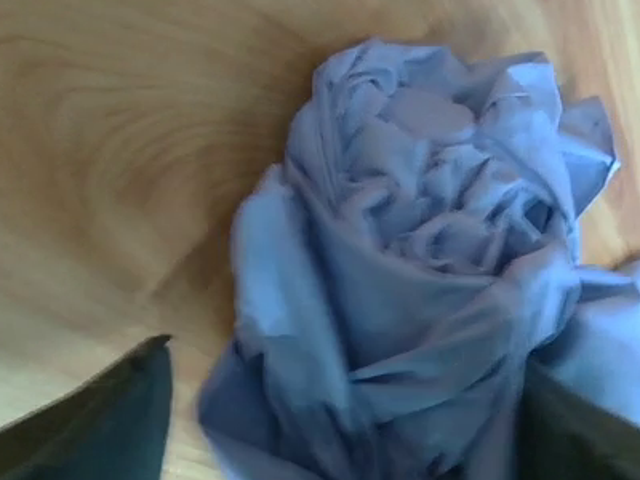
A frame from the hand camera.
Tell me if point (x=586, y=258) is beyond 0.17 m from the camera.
yes

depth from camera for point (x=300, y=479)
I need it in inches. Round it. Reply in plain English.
Point (x=300, y=479) sits 5 in from the camera.

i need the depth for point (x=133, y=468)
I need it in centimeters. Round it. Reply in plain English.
The distance from the camera to point (x=133, y=468) is 11 cm.

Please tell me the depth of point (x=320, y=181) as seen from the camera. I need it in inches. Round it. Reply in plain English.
The camera sees point (x=320, y=181) at a depth of 5 in.

